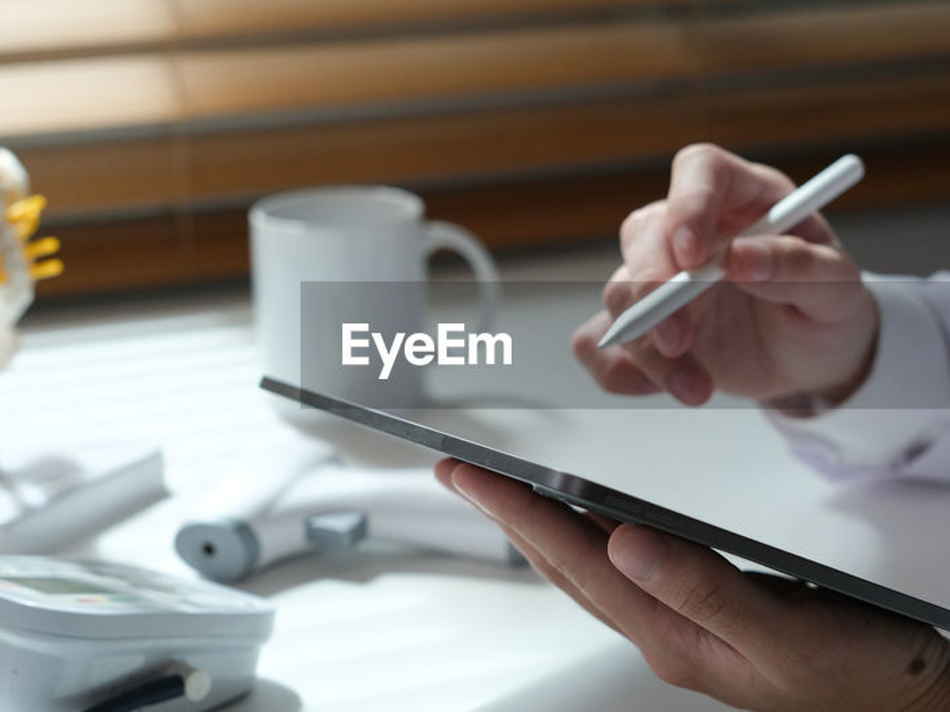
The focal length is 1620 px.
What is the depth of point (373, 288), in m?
0.964
